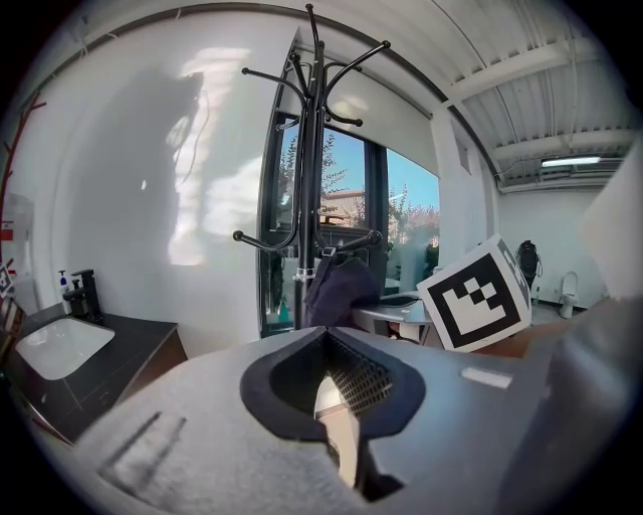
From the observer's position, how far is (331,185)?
2.862 ft

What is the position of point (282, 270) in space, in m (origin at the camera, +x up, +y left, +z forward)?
(-0.087, 0.235, 0.877)

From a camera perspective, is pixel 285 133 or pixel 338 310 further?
pixel 285 133

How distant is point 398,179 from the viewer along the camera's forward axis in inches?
41.34

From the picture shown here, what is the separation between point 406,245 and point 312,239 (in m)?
1.156

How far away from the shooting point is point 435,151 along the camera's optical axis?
1.139 m

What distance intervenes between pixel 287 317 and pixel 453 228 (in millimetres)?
1585

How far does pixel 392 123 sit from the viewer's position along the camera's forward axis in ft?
2.910

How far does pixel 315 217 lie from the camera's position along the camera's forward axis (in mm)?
269

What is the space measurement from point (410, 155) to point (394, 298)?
1294mm

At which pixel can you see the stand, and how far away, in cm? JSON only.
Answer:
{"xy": [309, 152], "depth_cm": 26.2}

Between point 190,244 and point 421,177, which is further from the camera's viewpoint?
point 421,177

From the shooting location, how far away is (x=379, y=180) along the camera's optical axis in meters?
0.940

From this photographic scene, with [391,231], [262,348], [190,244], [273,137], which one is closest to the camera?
[262,348]

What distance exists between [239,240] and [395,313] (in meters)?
0.272

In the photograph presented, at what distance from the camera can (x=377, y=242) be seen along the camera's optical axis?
0.208 metres

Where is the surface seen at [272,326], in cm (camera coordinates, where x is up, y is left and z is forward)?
(-44.4, 31.0, 87.1)

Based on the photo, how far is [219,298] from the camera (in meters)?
0.434
